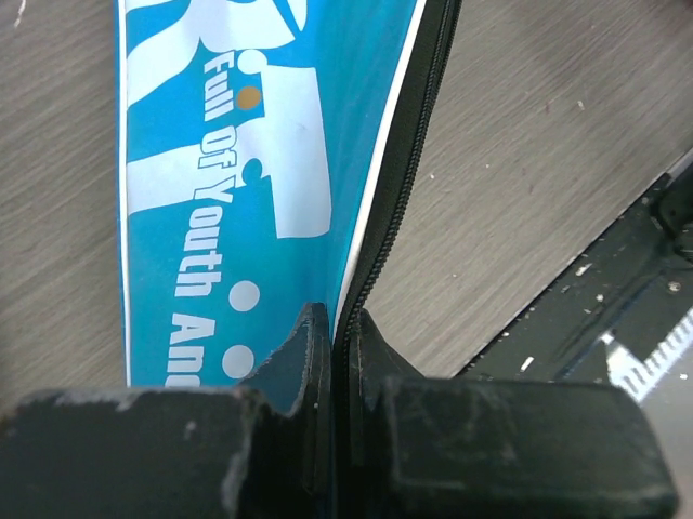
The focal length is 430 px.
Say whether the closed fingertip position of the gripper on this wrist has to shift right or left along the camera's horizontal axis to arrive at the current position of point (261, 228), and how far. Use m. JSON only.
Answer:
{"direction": "left", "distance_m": 0.037}

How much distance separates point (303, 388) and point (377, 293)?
0.23 meters

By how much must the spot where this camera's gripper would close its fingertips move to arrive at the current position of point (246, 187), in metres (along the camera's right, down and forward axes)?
(-0.046, -0.055, 0.059)

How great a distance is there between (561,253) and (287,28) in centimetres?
27.0

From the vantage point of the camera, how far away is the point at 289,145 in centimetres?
20.2

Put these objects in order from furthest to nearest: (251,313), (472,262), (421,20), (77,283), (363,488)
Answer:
(472,262)
(77,283)
(251,313)
(421,20)
(363,488)

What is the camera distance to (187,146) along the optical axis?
229 mm

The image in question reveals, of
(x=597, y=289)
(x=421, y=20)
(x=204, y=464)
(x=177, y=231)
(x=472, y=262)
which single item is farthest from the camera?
(x=597, y=289)

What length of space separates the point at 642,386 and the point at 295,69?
1.221 ft

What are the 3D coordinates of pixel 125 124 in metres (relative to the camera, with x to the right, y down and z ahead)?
(-0.129, -0.079, 0.243)

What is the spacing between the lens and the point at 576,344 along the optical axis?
0.34 metres

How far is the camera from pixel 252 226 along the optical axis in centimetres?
20.1

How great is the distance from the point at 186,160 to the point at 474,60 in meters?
0.25

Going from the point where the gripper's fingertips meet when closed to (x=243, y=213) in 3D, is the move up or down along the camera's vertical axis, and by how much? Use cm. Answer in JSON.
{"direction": "up", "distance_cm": 4.2}

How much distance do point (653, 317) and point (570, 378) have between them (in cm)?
10.1

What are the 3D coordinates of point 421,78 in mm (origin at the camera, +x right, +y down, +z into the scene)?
(21, -53, 123)

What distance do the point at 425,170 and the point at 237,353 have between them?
8.13 inches

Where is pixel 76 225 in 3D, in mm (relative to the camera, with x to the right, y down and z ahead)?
(-170, -23, 264)

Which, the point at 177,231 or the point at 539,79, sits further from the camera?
the point at 539,79

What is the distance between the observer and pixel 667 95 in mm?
389

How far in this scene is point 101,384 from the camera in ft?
0.86

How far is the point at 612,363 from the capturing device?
0.35m

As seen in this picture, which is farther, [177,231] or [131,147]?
[131,147]

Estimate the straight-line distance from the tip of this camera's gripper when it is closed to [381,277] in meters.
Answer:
0.16

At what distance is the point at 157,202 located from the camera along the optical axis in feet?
0.74

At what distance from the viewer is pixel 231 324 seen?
7.52 inches

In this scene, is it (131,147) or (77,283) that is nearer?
(131,147)
